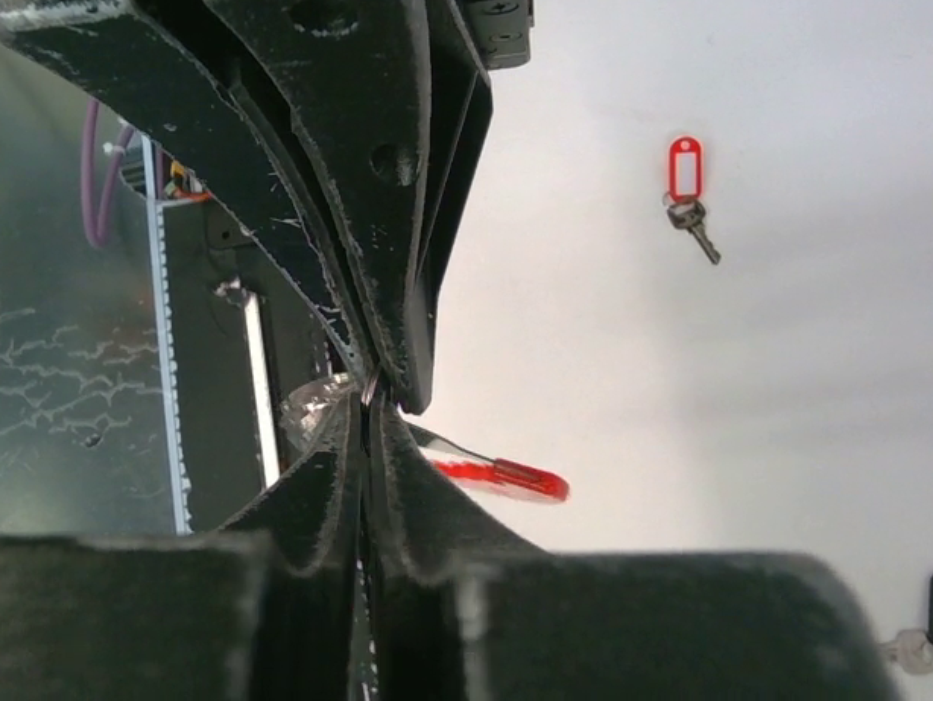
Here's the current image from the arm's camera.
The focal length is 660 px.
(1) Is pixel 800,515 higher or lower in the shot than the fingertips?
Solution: Lower.
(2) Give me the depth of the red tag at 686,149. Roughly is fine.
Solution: About 476 millimetres.
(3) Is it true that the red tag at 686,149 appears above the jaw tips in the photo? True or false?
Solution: True.
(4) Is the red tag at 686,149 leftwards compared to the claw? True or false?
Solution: false
